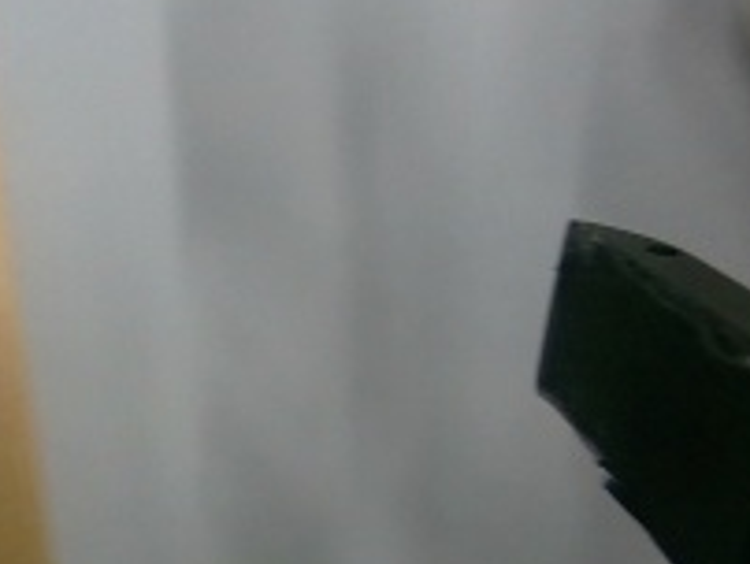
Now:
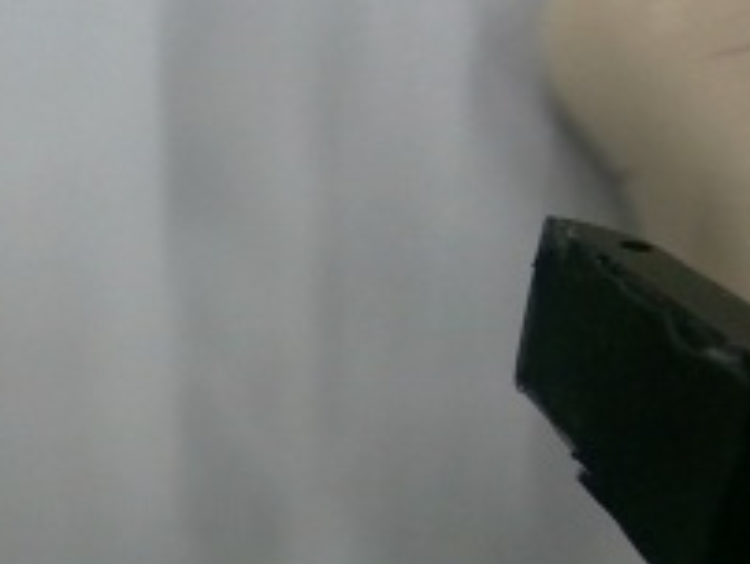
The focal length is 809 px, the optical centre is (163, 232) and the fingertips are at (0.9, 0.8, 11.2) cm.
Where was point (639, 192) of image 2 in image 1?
out of view
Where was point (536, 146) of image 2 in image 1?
[732, 106]
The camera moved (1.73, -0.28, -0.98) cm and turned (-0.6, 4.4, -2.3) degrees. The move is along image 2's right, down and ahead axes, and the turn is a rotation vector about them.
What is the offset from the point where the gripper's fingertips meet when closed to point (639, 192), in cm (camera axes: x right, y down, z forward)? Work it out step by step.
In image 1: out of view, so can't triangulate
Estimated depth ≈ 15.1 cm
Right of the camera = (x - centre x) · depth / focal length = (639 - 163) · 15.1 / 809 = 8.9 cm
Down from the camera = (y - centre y) · depth / focal length = (192 - 232) · 15.1 / 809 = -0.7 cm
Offset = (right, down, depth) - fingertips = (8.9, -0.7, 15.1) - (0.9, 0.8, 11.2) = (8.0, -1.5, 3.9) cm
Would the fingertips close on that exact spot? no
